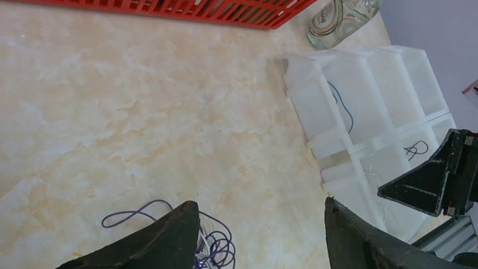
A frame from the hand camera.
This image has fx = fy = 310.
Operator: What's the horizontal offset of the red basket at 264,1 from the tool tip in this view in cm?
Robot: Right: 0.3 cm
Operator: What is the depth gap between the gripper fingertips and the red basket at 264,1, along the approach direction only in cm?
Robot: Around 36.0 cm
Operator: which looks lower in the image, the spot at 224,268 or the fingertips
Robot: The spot at 224,268
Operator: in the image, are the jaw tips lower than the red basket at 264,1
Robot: Yes
